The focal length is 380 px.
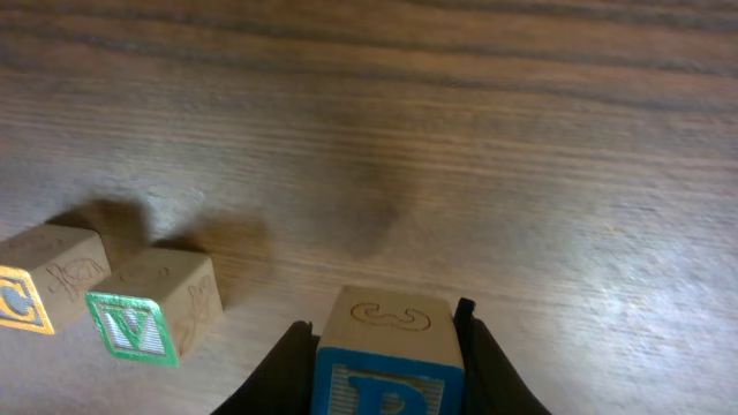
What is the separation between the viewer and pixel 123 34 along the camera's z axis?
0.389 ft

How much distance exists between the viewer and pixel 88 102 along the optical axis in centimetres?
13.2

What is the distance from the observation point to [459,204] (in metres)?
0.120

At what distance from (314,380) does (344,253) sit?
2.60 inches

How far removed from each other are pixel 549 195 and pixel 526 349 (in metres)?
0.061

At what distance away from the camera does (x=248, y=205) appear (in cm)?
13.6

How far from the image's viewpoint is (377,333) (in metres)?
0.077

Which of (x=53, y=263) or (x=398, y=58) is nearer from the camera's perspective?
(x=398, y=58)

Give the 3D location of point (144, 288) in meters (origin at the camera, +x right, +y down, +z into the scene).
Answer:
(-0.076, 0.028, 0.128)

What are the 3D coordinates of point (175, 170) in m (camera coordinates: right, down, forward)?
(-0.069, -0.013, 0.136)

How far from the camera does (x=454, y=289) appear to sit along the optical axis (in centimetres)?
13.3

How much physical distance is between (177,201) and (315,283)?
0.061 m

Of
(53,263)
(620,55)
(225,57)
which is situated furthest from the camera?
(53,263)

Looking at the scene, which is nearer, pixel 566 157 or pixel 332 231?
pixel 566 157

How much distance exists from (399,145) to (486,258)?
1.89 inches

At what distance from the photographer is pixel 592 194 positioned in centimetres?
11.0

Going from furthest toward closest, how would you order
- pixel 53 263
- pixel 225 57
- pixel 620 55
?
1. pixel 53 263
2. pixel 225 57
3. pixel 620 55

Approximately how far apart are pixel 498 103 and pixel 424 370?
74 millimetres

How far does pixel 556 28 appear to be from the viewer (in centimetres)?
9.5

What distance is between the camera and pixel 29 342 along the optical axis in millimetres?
199

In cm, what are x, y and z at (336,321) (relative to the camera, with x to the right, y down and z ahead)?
(-0.6, 2.5, 8.1)

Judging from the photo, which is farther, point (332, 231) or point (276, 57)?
point (332, 231)

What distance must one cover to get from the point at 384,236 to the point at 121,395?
0.184m
